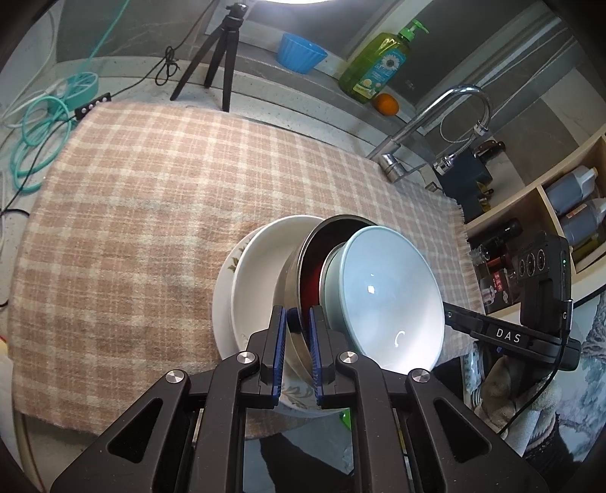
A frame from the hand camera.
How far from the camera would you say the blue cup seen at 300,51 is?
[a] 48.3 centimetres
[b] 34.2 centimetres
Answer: [b]
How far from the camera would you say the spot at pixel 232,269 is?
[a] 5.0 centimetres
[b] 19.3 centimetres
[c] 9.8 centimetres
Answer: [b]
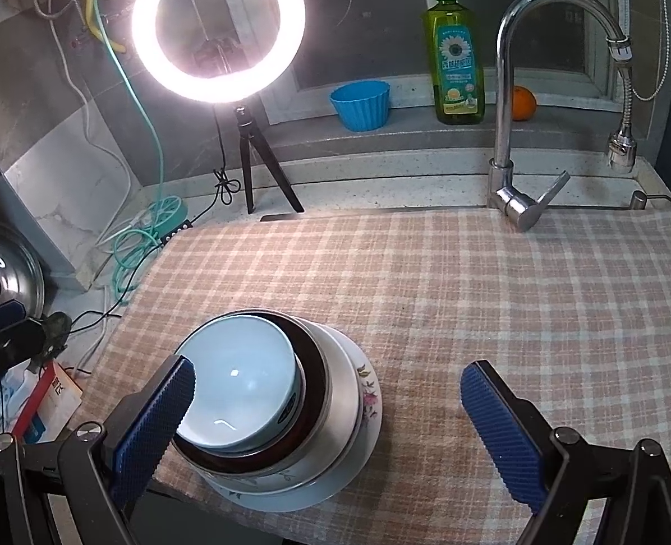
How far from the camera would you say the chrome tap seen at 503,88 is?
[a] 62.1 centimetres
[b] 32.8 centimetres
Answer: [b]
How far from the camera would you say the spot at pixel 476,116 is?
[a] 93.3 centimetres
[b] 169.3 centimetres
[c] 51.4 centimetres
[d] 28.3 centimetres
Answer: [c]
